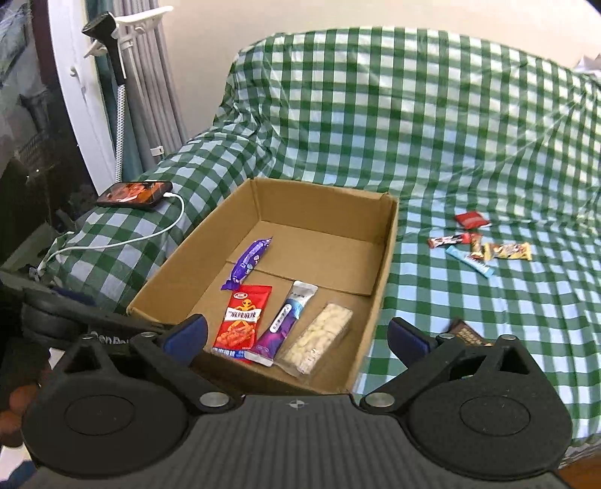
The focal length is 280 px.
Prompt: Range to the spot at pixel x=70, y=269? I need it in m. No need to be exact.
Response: 0.31 metres

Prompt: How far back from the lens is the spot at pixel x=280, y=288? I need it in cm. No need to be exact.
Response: 45 centimetres

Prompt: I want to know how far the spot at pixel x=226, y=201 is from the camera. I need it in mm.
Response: 469 millimetres

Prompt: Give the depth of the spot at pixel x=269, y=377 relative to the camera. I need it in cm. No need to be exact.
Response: 23 centimetres

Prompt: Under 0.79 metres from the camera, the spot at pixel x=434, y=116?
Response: Yep

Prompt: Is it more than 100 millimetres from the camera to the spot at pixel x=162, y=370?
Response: Nope

